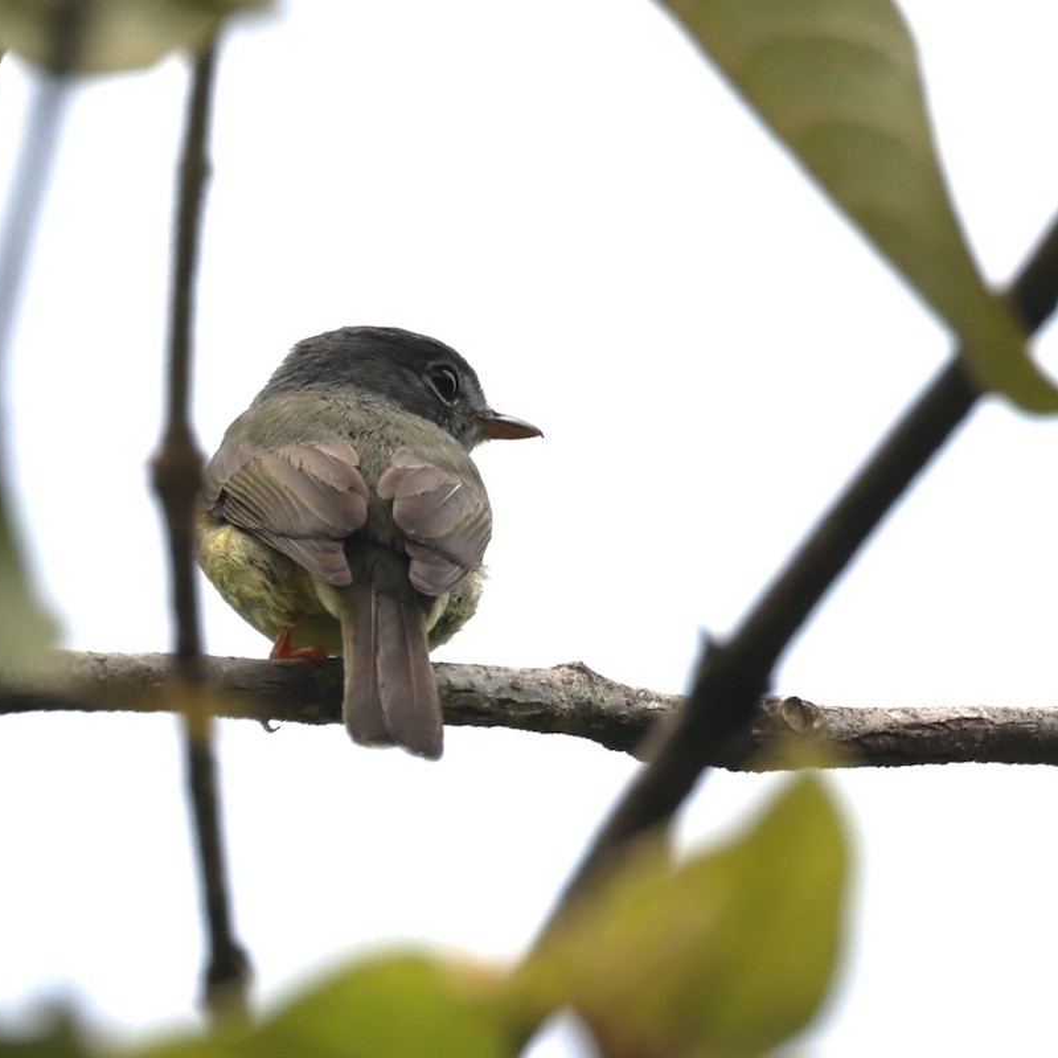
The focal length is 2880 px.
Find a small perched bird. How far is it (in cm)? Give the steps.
Location: (359, 517)
Opposite edges: (356, 327), (365, 742)
Apparent size = sqrt((365 - 356)^2 + (742 - 327)^2) = 415 px
Physical size: about 9.5 cm
Distance = focal length * physical size / apparent size = 2880 * 9.5 / 415 = 65.9 cm
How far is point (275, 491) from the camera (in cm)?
65.4
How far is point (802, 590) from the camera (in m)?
0.29
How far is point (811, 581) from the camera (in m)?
0.29
